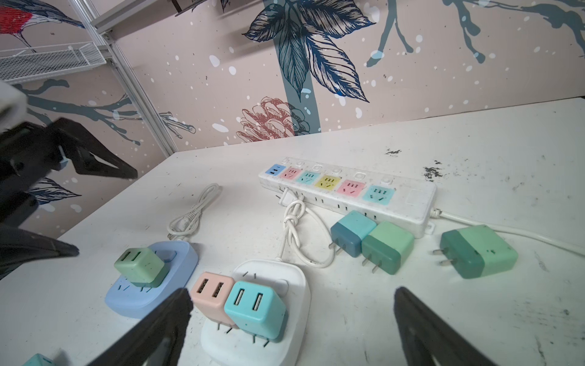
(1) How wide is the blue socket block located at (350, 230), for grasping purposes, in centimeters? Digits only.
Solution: 3.8
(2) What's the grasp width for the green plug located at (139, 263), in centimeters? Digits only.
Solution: 5.9
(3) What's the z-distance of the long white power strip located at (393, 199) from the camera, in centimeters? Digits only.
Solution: 27.5
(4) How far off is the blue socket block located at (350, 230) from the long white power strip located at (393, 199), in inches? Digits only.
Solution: 2.9
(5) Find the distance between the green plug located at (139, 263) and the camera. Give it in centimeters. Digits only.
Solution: 24.4
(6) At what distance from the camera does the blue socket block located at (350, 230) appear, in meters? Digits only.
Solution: 0.257
